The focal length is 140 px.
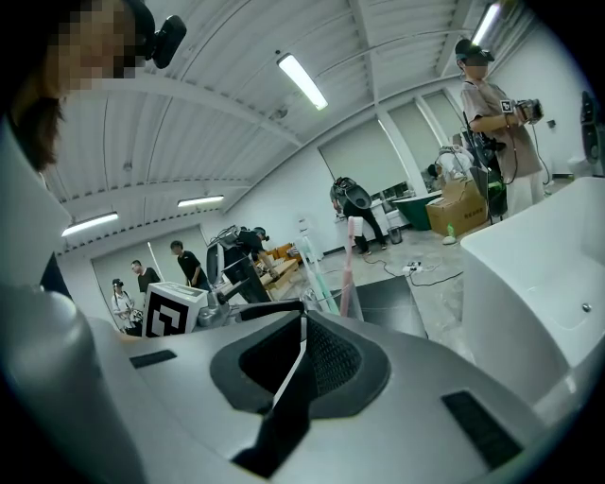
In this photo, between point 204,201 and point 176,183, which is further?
point 204,201

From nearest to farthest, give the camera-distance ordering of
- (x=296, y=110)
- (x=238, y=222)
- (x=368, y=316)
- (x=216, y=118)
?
(x=368, y=316) < (x=216, y=118) < (x=296, y=110) < (x=238, y=222)

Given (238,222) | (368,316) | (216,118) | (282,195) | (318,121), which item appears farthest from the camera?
(238,222)

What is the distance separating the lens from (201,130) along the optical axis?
152.1 cm

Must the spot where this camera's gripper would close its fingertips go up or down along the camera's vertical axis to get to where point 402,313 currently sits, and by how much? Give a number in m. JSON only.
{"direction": "down", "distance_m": 0.064}

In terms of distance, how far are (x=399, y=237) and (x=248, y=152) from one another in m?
3.39

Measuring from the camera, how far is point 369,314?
23.5 centimetres

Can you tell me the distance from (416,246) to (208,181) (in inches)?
165.23

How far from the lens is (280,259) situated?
3.53 m

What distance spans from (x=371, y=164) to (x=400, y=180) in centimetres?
71.5

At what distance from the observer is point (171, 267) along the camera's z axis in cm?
325.8

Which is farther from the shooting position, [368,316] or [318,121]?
[318,121]

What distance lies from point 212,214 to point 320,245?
3.94 meters

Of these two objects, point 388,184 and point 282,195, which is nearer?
point 388,184

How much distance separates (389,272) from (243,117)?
2805mm

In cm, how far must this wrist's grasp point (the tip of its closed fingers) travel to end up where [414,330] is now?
18.2

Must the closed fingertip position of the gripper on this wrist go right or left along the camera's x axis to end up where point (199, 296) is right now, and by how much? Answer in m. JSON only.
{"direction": "left", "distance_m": 0.113}

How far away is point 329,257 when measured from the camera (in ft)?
11.15

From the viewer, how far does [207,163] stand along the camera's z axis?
226.5 centimetres

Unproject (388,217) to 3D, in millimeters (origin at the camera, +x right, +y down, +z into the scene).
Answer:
(1744, -493, 2662)

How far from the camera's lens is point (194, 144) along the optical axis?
5.446 feet

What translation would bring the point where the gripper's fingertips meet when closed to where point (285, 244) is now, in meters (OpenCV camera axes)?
(-0.530, 0.017, 3.997)

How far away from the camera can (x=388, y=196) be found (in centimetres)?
285.6

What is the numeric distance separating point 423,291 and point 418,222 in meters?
1.67

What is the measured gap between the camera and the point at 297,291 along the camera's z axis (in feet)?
7.66

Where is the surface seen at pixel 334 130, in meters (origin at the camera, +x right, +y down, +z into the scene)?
(0.700, -2.548, 2.772)

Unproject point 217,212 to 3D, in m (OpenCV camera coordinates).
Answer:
(-3.131, -1.088, 4.736)
